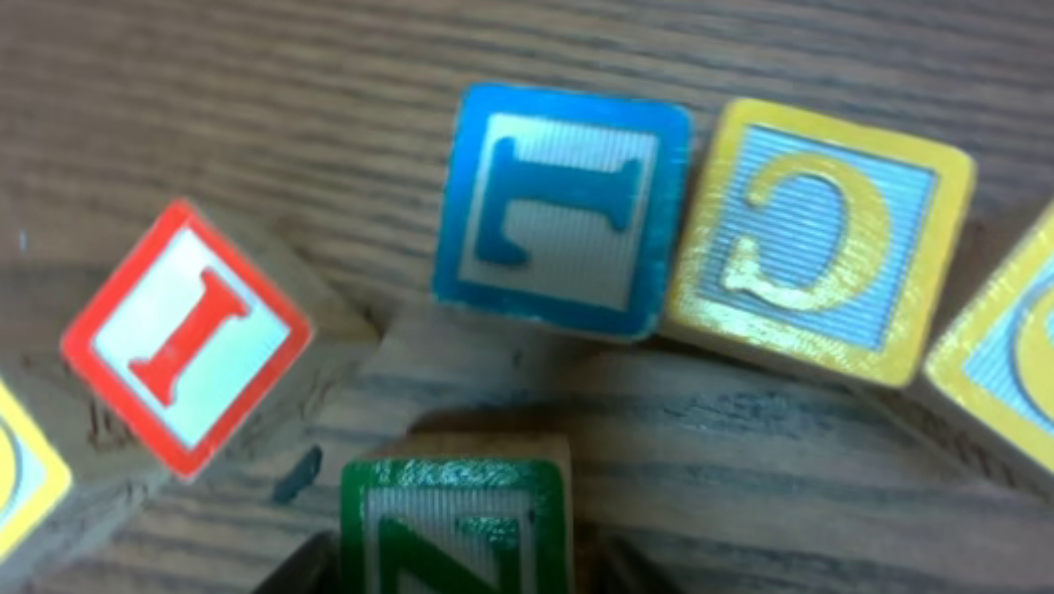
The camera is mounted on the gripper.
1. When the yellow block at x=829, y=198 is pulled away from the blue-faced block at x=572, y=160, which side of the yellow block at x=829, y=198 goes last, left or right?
left
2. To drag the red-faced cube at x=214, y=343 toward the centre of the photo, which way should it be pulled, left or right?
right
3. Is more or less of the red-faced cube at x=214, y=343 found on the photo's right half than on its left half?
less
